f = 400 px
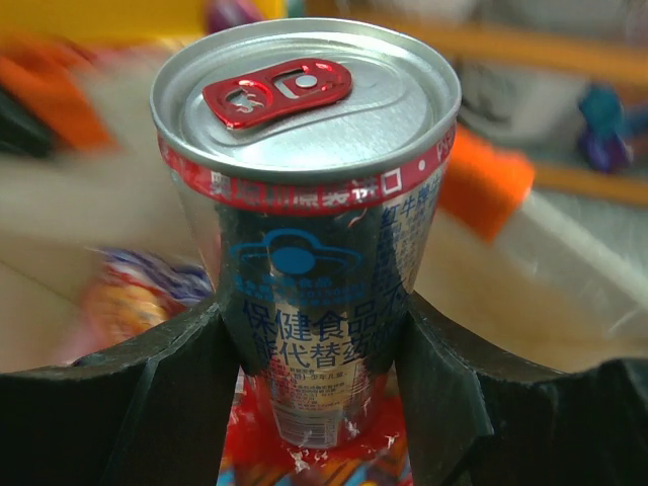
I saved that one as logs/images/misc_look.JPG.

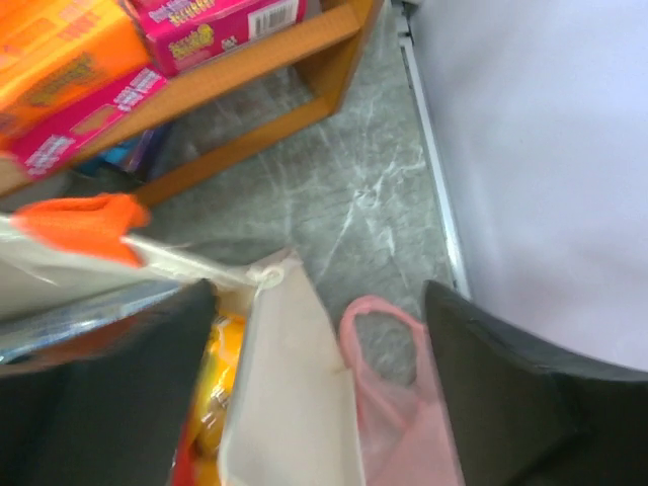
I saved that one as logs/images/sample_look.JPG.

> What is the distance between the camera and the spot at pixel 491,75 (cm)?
The estimated depth of the spot at pixel 491,75 from the camera is 37.3cm.
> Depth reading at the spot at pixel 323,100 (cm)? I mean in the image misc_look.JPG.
The depth of the spot at pixel 323,100 is 7.6cm.
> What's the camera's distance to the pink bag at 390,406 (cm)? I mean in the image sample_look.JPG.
The pink bag at 390,406 sits 40.0cm from the camera.
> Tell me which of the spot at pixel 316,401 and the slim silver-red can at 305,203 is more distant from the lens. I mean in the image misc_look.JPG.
Out of the spot at pixel 316,401 and the slim silver-red can at 305,203, the one further from the camera is the spot at pixel 316,401.
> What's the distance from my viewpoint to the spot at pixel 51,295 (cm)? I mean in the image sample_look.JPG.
Seen from the camera, the spot at pixel 51,295 lies at a depth of 26.9cm.
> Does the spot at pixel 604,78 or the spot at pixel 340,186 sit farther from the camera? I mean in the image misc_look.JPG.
Out of the spot at pixel 604,78 and the spot at pixel 340,186, the one further from the camera is the spot at pixel 604,78.
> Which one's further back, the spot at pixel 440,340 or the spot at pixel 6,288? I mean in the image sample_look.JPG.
Between the spot at pixel 440,340 and the spot at pixel 6,288, the object deeper in the scene is the spot at pixel 6,288.
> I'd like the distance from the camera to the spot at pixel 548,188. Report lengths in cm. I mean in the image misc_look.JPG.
The distance from the camera to the spot at pixel 548,188 is 38.9cm.
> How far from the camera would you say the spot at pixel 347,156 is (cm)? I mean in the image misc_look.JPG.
In camera coordinates, the spot at pixel 347,156 has a depth of 6.7cm.
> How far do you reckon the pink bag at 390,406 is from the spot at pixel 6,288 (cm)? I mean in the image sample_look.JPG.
The Euclidean distance from the pink bag at 390,406 to the spot at pixel 6,288 measures 33.4cm.
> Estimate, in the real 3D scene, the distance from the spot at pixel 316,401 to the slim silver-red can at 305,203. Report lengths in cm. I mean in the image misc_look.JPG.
A string stretched from the spot at pixel 316,401 to the slim silver-red can at 305,203 would measure 7.5cm.
